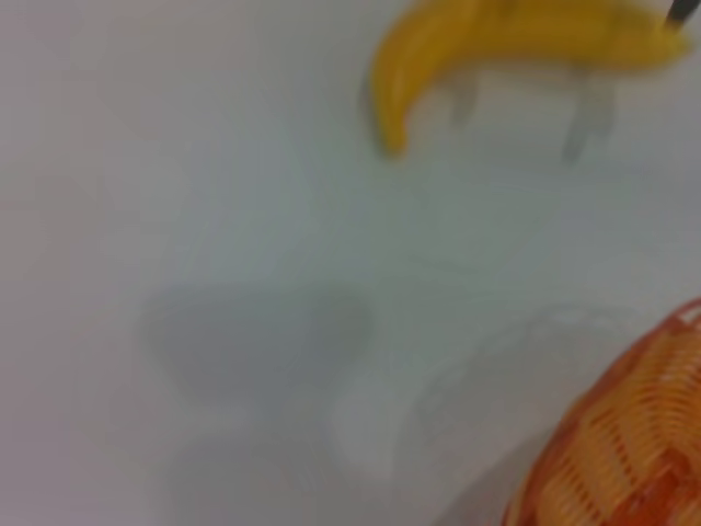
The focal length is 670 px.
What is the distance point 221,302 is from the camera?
330 mm

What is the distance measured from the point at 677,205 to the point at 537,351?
0.117 metres

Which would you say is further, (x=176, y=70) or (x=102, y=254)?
(x=176, y=70)

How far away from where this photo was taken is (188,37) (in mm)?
414

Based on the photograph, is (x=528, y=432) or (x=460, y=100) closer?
(x=528, y=432)

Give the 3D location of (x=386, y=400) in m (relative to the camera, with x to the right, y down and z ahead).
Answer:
(0.020, 0.062, 0.305)

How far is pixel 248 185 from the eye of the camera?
1.189 ft

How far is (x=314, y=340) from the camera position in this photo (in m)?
0.320

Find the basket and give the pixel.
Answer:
(624, 438)

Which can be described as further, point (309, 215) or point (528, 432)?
point (309, 215)

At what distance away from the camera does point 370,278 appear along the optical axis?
335 millimetres

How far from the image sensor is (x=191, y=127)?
0.382m

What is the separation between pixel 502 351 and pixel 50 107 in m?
0.287

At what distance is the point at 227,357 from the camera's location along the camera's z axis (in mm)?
316

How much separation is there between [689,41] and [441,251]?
21.0 centimetres

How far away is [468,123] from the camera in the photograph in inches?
14.92

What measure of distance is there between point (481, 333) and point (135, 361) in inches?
6.48

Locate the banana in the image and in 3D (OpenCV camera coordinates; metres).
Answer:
(493,44), at (0.084, -0.125, 0.378)

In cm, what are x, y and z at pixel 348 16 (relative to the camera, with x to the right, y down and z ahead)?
(0.4, -15.6, 42.1)
